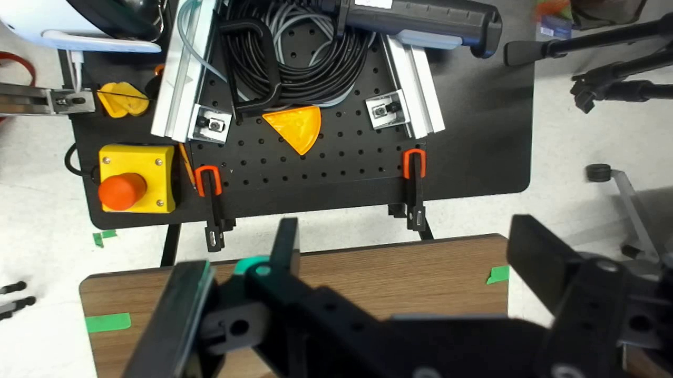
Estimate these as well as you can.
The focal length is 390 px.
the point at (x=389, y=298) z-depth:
60 centimeters
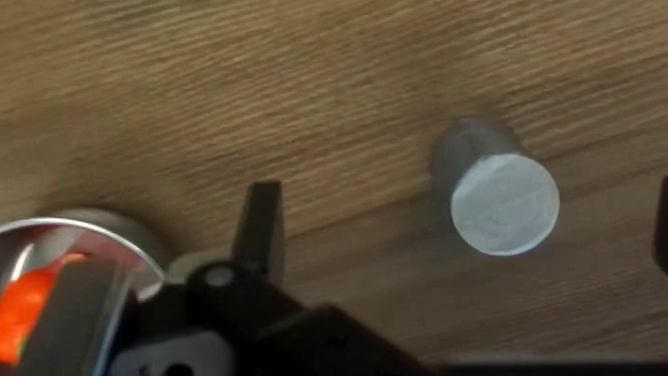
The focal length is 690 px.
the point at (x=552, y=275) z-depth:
35 centimeters
